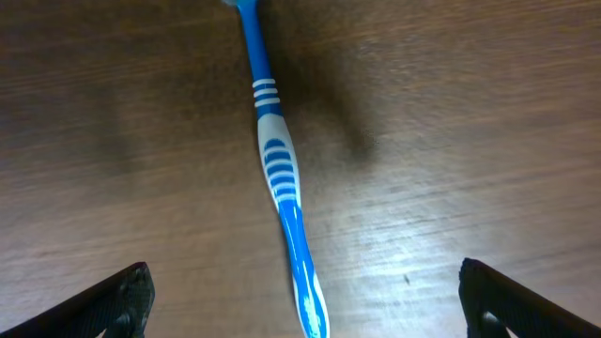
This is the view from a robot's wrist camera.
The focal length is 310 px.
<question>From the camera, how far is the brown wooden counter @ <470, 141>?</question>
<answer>13.0 centimetres.</answer>
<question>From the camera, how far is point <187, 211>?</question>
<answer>13.1 centimetres.</answer>
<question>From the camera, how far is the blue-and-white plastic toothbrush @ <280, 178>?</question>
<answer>12.3 centimetres.</answer>
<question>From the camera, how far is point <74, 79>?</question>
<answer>11.4 centimetres.</answer>
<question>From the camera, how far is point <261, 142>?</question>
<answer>12.0 centimetres.</answer>
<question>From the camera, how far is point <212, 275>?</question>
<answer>14.0 centimetres.</answer>
